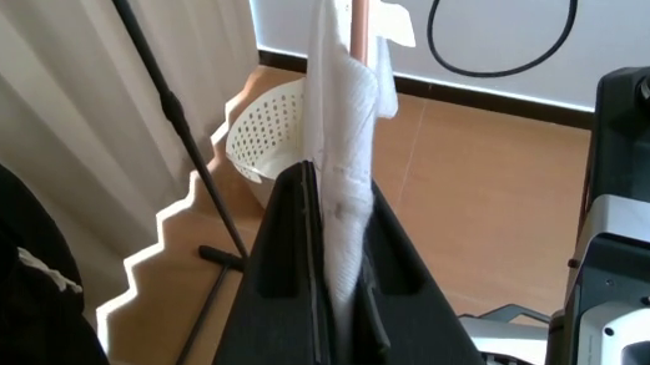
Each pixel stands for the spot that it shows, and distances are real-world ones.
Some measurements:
point (130,260) ↔ point (89,265) distance ... 0.19 m
depth to point (544,171) ... 1.51 m
straight-line distance point (227,288) to point (544,171) ... 1.18 m
nearer of point (89,265) and point (130,260) ... point (89,265)
real distance point (142,336) to point (142,260) ... 0.26 m
estimated depth of point (142,336) ... 1.22 m
